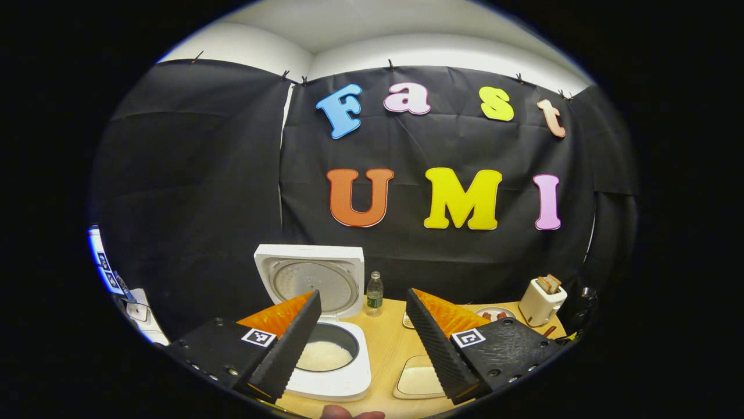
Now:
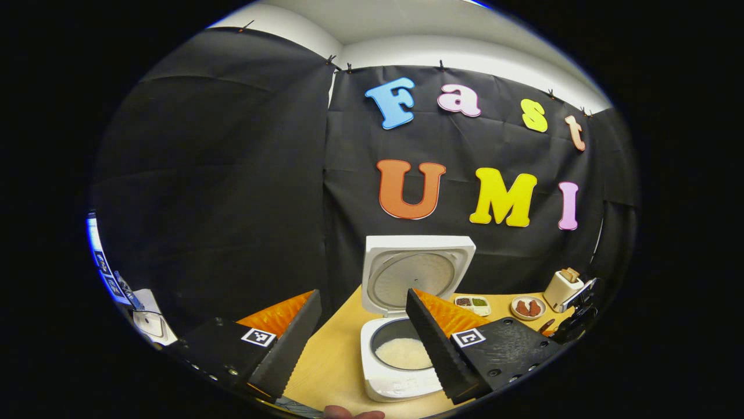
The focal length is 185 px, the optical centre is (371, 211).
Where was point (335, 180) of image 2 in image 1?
[290, 192]
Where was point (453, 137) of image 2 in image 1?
[401, 138]
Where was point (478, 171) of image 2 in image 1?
[428, 172]
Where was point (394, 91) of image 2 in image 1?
[342, 99]
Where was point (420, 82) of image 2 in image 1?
[368, 86]
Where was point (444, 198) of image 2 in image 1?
[395, 203]
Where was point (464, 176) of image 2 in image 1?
[414, 178]
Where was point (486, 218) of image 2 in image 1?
[443, 222]
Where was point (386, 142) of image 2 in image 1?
[335, 151]
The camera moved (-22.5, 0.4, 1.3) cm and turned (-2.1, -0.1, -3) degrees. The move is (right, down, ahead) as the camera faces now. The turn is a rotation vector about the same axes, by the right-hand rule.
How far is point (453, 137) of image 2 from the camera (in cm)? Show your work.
Match in image 1: (401, 138)
Lens distortion: too large to triangulate
Estimated depth: about 73.3 cm
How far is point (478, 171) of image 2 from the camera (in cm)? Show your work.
Match in image 1: (428, 172)
Lens distortion: too large to triangulate
Estimated depth: about 71.0 cm
